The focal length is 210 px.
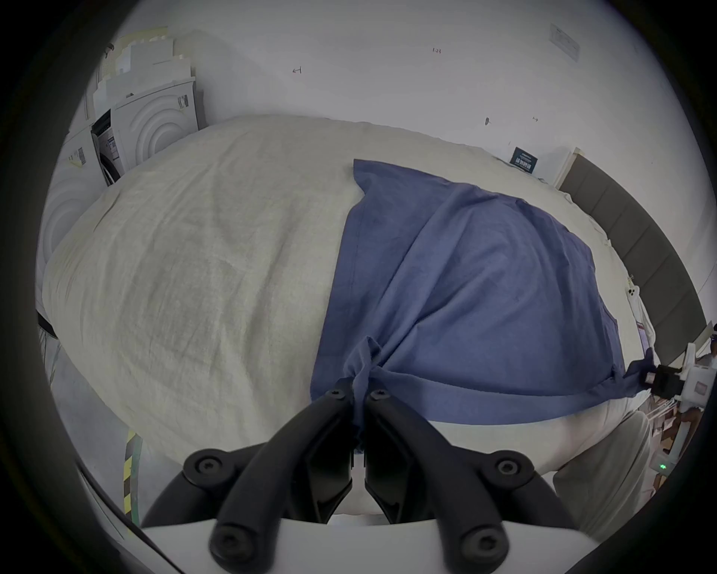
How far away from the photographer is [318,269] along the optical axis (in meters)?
0.216

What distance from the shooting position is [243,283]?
0.194 meters

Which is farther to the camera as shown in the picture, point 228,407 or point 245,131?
point 245,131

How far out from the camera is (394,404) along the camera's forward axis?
7.9 centimetres

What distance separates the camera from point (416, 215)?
0.965 feet

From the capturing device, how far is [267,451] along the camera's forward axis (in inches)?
1.92

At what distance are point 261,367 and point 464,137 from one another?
4.099 feet

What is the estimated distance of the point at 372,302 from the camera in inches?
7.75

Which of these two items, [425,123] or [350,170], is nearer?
[350,170]

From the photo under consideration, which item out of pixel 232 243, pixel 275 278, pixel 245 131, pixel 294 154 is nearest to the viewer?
pixel 275 278

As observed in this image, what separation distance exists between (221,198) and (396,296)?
0.310 metres

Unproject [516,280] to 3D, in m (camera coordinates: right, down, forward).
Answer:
(0.227, -0.011, 0.251)

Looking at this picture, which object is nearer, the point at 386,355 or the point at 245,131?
the point at 386,355

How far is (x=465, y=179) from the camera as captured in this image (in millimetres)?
443

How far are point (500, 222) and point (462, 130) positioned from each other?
865mm

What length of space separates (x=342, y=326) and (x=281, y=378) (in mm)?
67

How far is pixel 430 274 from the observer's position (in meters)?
0.215

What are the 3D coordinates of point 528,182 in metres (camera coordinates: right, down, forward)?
(0.708, -0.441, 0.628)

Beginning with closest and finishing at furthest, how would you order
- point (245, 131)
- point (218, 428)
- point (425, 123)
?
point (218, 428)
point (245, 131)
point (425, 123)

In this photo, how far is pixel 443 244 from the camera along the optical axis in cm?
24.6

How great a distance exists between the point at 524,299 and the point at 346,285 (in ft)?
0.785

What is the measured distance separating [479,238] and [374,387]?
0.291 metres

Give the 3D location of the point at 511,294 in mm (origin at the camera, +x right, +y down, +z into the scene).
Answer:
(199, 9, 232)
